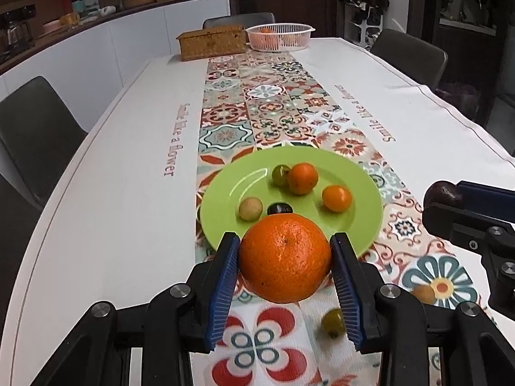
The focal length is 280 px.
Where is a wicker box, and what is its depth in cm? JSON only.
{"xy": [214, 41], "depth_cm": 92.0}
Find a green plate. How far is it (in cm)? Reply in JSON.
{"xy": [246, 177], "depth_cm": 37.3}
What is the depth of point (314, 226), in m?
0.114
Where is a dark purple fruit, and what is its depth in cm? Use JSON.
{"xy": [443, 191], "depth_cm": 13.9}
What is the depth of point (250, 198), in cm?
31.9
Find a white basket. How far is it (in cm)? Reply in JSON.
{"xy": [288, 36], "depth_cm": 92.9}
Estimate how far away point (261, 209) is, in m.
0.316
